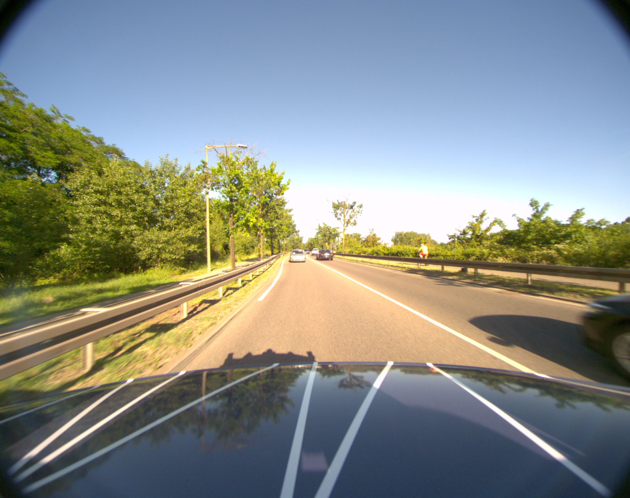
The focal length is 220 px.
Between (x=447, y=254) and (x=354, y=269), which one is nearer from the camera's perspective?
(x=354, y=269)

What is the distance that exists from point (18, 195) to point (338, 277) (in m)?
17.3

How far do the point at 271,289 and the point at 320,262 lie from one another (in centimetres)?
1570

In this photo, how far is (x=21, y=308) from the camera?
5565 millimetres

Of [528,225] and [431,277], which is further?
[528,225]

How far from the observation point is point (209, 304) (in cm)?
637

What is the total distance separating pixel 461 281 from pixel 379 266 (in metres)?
8.25

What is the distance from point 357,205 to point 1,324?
3370 cm

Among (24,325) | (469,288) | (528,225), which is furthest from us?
(528,225)

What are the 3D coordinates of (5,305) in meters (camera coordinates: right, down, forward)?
(-8.57, 1.47, 6.10)

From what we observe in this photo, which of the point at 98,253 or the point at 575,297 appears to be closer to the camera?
the point at 575,297

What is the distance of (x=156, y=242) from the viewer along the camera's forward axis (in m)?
12.2

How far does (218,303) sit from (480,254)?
1560 centimetres

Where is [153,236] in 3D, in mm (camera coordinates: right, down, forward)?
(-8681, -779, 11832)

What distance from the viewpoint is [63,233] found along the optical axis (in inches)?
330

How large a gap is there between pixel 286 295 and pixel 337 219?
2761cm

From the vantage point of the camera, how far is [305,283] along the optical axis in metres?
10.4

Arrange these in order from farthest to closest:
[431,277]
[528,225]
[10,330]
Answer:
[528,225], [431,277], [10,330]

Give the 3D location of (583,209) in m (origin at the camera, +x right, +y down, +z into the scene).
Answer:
(12.75, -2.00, 10.54)

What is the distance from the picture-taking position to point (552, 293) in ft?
20.2

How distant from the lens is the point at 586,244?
10.5 meters

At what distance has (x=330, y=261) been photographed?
84.4ft

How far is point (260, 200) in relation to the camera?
19.2 metres
